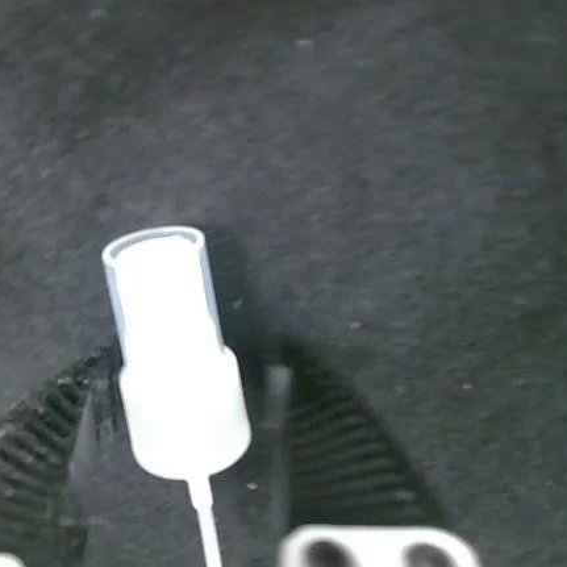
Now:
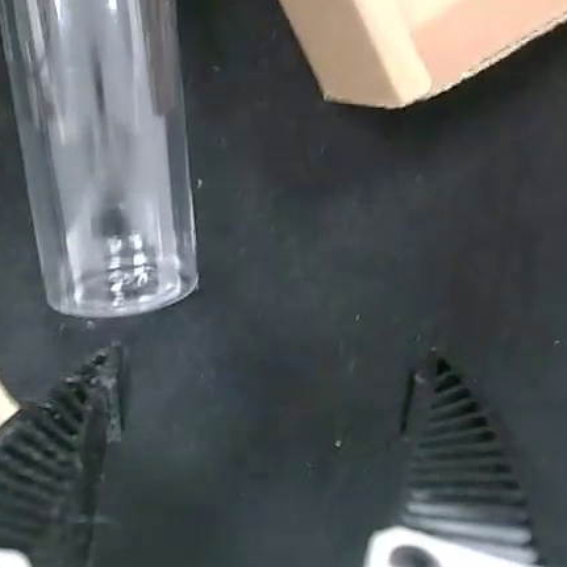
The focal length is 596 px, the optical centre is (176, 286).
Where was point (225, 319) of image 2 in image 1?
[27, 324]
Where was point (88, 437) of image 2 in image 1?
on the gripper
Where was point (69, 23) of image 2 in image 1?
out of view
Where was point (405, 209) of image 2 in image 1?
[298, 112]
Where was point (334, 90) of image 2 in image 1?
out of view
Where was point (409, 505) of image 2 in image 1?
on the gripper
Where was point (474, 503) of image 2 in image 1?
on the gripper
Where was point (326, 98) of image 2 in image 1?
out of view
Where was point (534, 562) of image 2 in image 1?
on the gripper
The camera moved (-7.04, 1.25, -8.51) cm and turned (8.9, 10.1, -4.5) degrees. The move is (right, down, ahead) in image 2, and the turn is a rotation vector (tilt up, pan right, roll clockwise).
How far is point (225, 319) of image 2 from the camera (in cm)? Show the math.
In image 1: (27, 324)
Lens distortion: small
Without the rotation = (27, 324) rotated by (-8.9, -10.1, 4.5) degrees = (-103, 407)
Parallax in x = -103 − 225 = -328 px
Pixels from centre = -103 − 176 = -279 px
Depth = (focal length × move right − pixels from centre × move ahead) ÷ parallax = (596 × (-7.04) − (-279) × (-8.51)) ÷ (-328) = (-4195.84 − 2374.29) ÷ (-328) = -6570.13 ÷ (-328) = 20.0 cm
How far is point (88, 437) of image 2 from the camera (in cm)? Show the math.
In image 1: it moves with the camera, so can't triangulate
Estimated depth ≈ 10.6 cm
